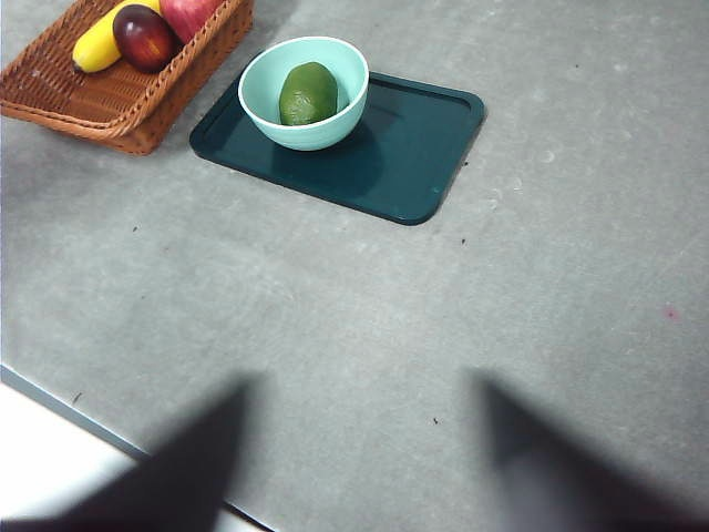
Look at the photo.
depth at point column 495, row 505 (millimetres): 316
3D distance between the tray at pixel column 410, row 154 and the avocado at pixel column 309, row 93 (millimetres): 107
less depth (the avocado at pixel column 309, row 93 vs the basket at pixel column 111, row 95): avocado
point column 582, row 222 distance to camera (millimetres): 417
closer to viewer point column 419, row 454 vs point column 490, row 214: point column 419, row 454
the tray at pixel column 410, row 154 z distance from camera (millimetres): 471
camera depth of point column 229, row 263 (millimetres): 433
